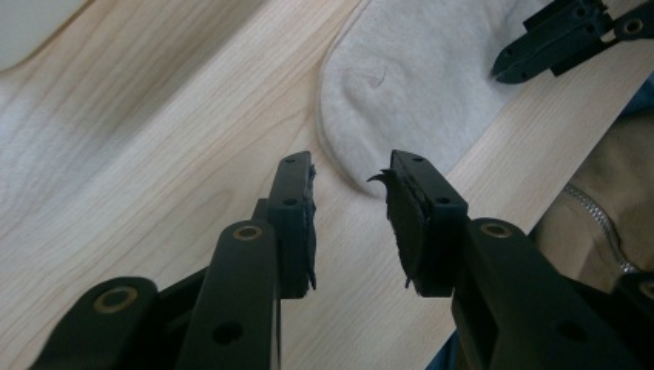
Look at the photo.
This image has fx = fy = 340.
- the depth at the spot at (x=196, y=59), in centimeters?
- I'd estimate 14 centimeters.
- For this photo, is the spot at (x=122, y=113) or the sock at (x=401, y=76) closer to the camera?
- The spot at (x=122, y=113) is in front.
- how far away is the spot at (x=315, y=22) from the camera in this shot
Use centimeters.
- The depth is 15 centimeters.
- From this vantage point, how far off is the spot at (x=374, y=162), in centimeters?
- I'd say 15 centimeters.
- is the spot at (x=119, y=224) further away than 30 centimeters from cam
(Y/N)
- N
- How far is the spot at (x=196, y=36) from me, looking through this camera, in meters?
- It's roughly 0.14 meters from the lens.
